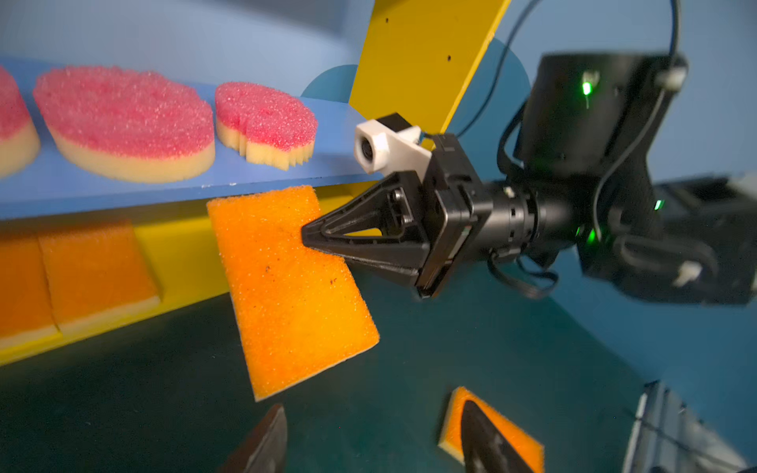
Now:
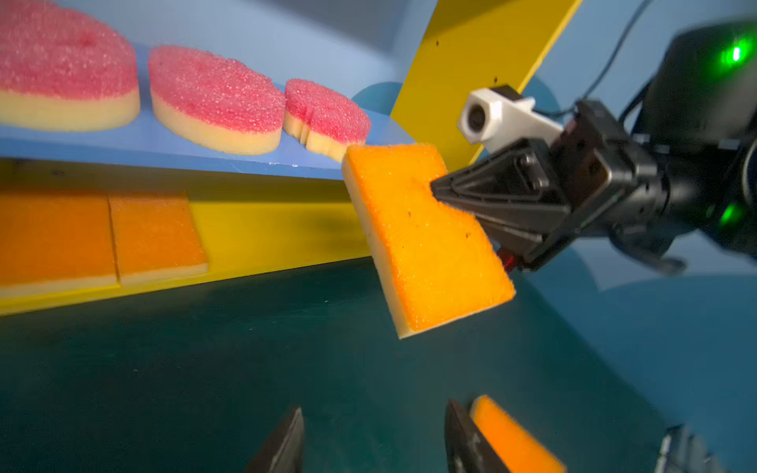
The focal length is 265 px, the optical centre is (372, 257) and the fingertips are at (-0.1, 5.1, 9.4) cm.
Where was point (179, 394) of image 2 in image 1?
[140, 440]
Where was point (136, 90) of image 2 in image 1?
[29, 126]
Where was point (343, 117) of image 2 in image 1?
[282, 121]
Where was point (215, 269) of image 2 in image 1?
[169, 297]
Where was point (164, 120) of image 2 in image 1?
[69, 155]
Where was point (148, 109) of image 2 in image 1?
[49, 144]
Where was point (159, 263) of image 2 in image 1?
[102, 304]
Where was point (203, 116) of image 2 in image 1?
[110, 149]
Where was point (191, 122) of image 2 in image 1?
[97, 157]
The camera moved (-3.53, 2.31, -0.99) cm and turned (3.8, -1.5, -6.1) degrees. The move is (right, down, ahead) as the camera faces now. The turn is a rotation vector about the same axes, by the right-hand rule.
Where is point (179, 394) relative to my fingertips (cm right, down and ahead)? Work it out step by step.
Match in image 1: (140, 440)
Lens distortion: small
Without the rotation = (140, 440) rotated by (-3.8, 1.5, 6.1) degrees = (122, 436)
Parallax in x = 122 - 179 = -57 px
Pixels from centre = 122 - 372 = -250 px
Depth = (focal length × move right - pixels from centre × move ahead) / parallax = (265 × (-3.53) - (-250) × (-0.99)) / (-57) = (-935.45 - 247.5) / (-57) = -1182.95 / (-57) = 20.8 cm
Right of the camera ≈ -15.2 cm
Down from the camera ≈ 9.9 cm
From the fingertips = (right, down, depth) - fingertips = (-15.2, 9.9, 20.8) - (-0.1, 5.1, 9.4) = (-15.1, 4.8, 11.4) cm
Would the fingertips close on that exact spot? no
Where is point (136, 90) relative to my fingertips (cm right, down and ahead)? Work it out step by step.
Match in image 1: (29, 126)
Lens distortion: small
Without the rotation = (29, 126) rotated by (-3.8, 1.5, 6.1) degrees = (71, 118)
Parallax in x = 71 - 136 = -65 px
Pixels from centre = 71 - 372 = -301 px
Depth = (focal length × move right - pixels from centre × move ahead) / parallax = (265 × (-3.53) - (-301) × (-0.99)) / (-65) = (-935.45 - 297.99) / (-65) = -1233.44 / (-65) = 19.0 cm
Right of the camera ≈ -16.9 cm
Down from the camera ≈ -11.3 cm
From the fingertips = (right, down, depth) - fingertips = (-16.9, -11.3, 19.0) - (-0.1, 5.1, 9.4) = (-16.8, -16.4, 9.6) cm
Would the fingertips close on that exact spot? no
